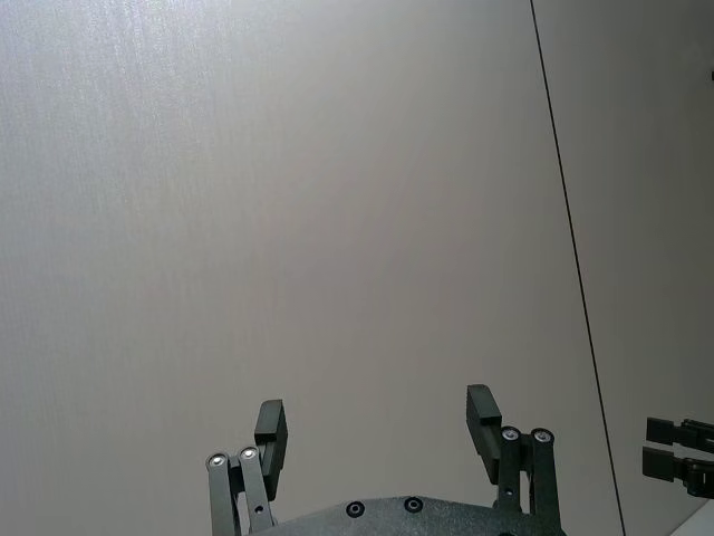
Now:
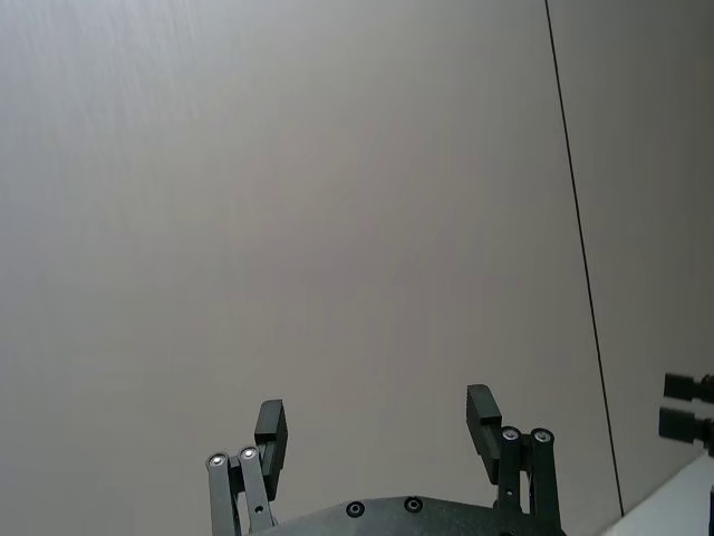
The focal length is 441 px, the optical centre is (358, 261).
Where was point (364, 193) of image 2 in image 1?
[383, 263]
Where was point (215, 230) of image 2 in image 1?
[249, 301]
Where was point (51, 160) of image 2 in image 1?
[107, 240]
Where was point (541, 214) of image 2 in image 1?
[545, 277]
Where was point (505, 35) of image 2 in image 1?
[510, 112]
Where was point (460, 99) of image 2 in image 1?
[469, 173]
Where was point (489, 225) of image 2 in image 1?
[497, 289]
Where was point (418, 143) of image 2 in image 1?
[432, 214]
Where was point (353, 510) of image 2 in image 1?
on the gripper
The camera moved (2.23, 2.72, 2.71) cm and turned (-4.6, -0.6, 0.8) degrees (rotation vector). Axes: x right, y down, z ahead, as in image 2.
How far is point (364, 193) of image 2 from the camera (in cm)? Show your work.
In image 1: (383, 263)
Lens distortion: small
Corrected for the turn = (383, 263) rotated by (4.6, 0.6, -0.8) degrees = (387, 227)
Disparity in y = 227 - 193 = 34 px
Pixels from centre = 227 - 261 = -34 px
Depth = (focal length · move down - pixels from centre · move ahead) / disparity = (441 · 2.72 - (-34) · 2.71) / 34 = (1199.52 - (-92.14)) / 34 = 1291.66 / 34 = 38.0 cm
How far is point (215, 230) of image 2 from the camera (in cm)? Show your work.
In image 1: (249, 301)
Lens distortion: small
Corrected for the turn = (249, 301) rotated by (4.6, 0.6, -0.8) degrees = (255, 267)
Disparity in x = 255 - 215 = 40 px
Pixels from centre = 255 - 358 = -103 px
Depth = (focal length · move right - pixels from centre · move ahead) / disparity = (441 · 2.23 - (-103) · 2.71) / 40 = (983.43 - (-279.13)) / 40 = 1262.56 / 40 = 31.6 cm
